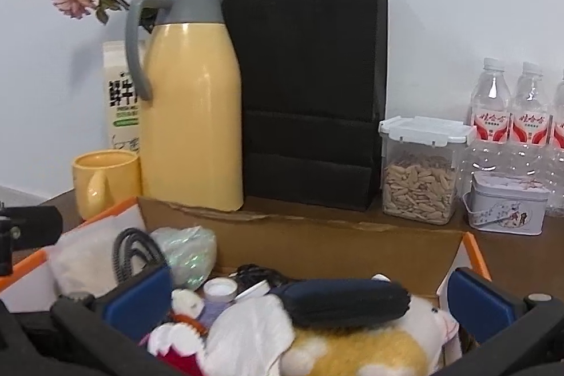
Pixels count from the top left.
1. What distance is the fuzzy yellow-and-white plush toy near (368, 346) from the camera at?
23.2 cm
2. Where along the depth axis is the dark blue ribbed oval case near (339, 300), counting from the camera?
23.8 cm
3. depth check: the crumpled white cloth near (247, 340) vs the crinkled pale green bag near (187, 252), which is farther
the crinkled pale green bag
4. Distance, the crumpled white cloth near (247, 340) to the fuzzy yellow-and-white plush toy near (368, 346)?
7.6 cm
